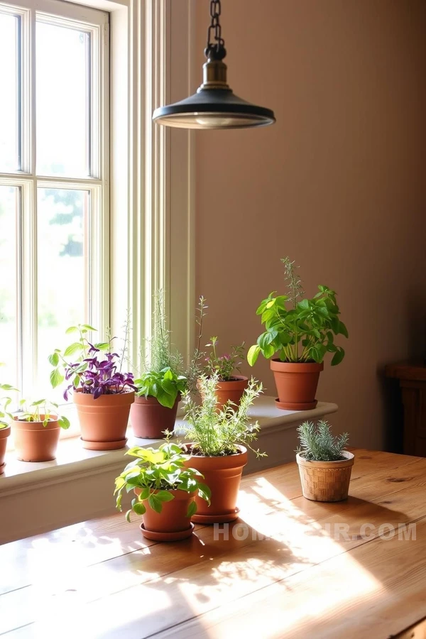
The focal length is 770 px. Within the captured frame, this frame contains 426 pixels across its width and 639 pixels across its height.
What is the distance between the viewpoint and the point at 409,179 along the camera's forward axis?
4.34m

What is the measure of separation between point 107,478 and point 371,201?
2.28 m

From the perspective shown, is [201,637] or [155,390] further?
[155,390]

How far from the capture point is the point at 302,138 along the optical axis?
138 inches

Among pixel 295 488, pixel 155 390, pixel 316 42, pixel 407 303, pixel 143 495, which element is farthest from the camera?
pixel 407 303

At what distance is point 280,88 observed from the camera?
3361 millimetres

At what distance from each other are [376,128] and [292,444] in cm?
190

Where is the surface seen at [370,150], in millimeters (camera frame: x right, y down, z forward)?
(821, -877, 3988)

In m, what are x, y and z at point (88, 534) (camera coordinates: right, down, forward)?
(-0.28, 0.48, 1.71)

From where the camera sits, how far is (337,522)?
5.92ft

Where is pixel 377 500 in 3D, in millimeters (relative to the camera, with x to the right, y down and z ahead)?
(423, 465, 1973)

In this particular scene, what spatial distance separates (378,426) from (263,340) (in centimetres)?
158

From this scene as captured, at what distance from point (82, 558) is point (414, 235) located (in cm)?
336

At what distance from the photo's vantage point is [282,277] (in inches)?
136

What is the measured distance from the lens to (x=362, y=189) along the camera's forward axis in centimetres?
393

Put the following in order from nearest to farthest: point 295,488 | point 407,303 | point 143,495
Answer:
point 143,495, point 295,488, point 407,303

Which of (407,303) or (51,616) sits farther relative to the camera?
(407,303)

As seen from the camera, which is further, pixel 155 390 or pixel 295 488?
pixel 155 390

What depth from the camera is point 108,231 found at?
111 inches

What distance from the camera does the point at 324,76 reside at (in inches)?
143

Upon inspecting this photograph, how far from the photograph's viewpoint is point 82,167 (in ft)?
9.05

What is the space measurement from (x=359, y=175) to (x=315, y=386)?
1.37 metres

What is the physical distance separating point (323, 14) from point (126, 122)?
1395 millimetres
